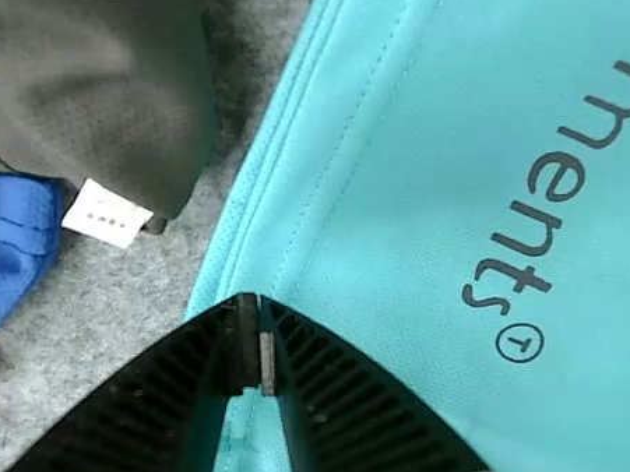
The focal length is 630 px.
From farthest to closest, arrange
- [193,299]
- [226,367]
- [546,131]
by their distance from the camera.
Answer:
[193,299], [546,131], [226,367]

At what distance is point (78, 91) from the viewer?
0.325 ft

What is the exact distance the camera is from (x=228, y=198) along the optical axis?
14.6 centimetres

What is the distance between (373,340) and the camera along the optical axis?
6.35 inches

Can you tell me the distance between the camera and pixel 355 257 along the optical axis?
0.151 m

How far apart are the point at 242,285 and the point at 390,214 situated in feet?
0.129

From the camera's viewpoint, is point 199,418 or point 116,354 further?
point 116,354

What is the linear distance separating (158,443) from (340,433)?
0.084 feet

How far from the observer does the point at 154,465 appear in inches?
3.36

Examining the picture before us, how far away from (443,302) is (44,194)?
0.317ft

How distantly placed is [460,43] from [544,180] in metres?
0.037

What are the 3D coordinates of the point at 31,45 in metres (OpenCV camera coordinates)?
(-0.042, -0.028, 0.091)

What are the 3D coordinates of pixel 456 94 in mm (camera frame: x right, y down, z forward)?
(30, -30, 134)

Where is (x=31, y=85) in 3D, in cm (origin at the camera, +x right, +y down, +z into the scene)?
(-4.4, -2.3, 9.7)

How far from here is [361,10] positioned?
0.410 feet

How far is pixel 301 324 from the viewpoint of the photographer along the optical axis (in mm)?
119

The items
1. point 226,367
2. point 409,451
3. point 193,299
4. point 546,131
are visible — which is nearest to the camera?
point 409,451

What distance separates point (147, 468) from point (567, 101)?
109mm

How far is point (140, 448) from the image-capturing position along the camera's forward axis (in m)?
0.088

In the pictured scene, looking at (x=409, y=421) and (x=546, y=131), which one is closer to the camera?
(x=409, y=421)

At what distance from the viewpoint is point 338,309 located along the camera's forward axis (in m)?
0.157

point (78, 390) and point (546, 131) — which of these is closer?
point (546, 131)

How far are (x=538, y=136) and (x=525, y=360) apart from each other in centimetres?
6.0
